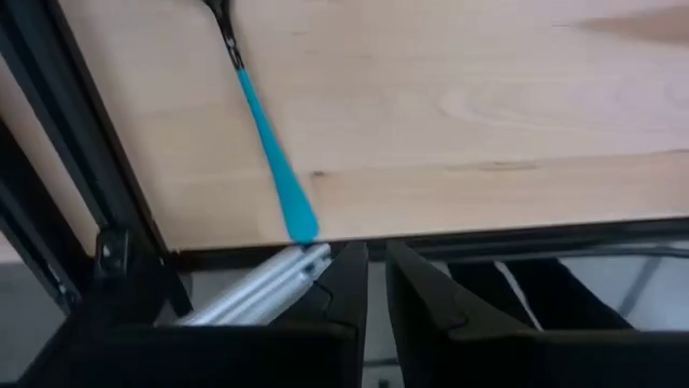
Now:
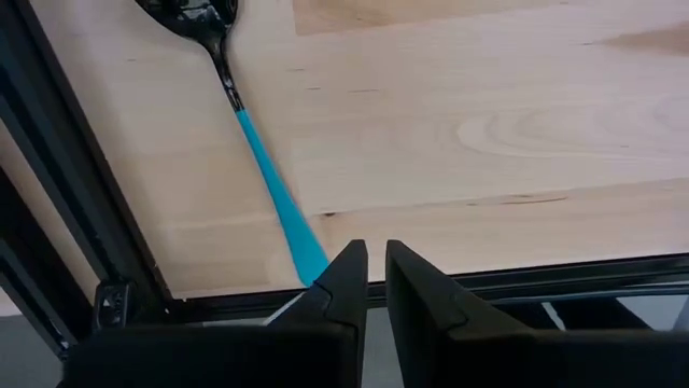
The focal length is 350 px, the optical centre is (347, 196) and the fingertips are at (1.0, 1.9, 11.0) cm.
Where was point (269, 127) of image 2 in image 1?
[267, 87]
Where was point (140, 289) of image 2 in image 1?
[138, 238]
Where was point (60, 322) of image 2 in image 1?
[58, 267]
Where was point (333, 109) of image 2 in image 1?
[328, 73]
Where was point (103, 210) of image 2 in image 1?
[105, 161]
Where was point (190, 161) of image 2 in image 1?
[189, 117]
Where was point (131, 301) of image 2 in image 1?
[130, 248]
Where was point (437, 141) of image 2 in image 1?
[422, 109]
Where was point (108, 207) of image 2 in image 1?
[109, 158]
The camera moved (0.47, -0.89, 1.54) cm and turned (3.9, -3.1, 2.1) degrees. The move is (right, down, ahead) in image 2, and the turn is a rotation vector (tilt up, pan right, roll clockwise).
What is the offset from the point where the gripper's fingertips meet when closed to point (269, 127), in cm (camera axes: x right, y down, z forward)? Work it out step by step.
Same point in image 1: (267, 87)
Lens distortion: small
Without the rotation = (267, 87) rotated by (-3.9, 3.1, -2.1) degrees = (285, 116)
Parallax in x = 285 − 269 = 16 px
Pixels from centre = 285 − 347 = -62 px
Depth = (focal length × move right − pixels from centre × move ahead) / parallax = (350 × 0.47 − (-62) × 1.54) / 16 = (164.5 − (-95.48)) / 16 = 259.98 / 16 = 16.2 cm
Right of the camera = (x − centre x) × depth / focal length = (269 − 347) × 16.2 / 350 = -3.6 cm
Down from the camera = (y − centre y) × depth / focal length = (127 − 196) × 16.2 / 350 = -3.2 cm
Offset = (right, down, depth) − fingertips = (-3.6, -3.2, 16.2) − (1.0, 1.9, 11.0) = (-4.6, -5.1, 5.2) cm
Between the fingers? no
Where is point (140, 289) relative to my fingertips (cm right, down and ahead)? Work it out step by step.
Same point in image 1: (138, 238)
Lens distortion: small
Without the rotation = (138, 238) rotated by (-3.9, 3.1, -2.1) degrees = (163, 268)
Parallax in x = 163 − 140 = 23 px
Pixels from centre = 163 − 347 = -184 px
Depth = (focal length × move right − pixels from centre × move ahead) / parallax = (350 × 0.47 − (-184) × 1.54) / 23 = (164.5 − (-283.36)) / 23 = 447.86 / 23 = 19.5 cm
Right of the camera = (x − centre x) × depth / focal length = (140 − 347) × 19.5 / 350 = -11.5 cm
Down from the camera = (y − centre y) × depth / focal length = (289 − 196) × 19.5 / 350 = 5.2 cm
Offset = (right, down, depth) − fingertips = (-11.5, 5.2, 19.5) − (1.0, 1.9, 11.0) = (-12.5, 3.3, 8.5) cm
Between the fingers? no
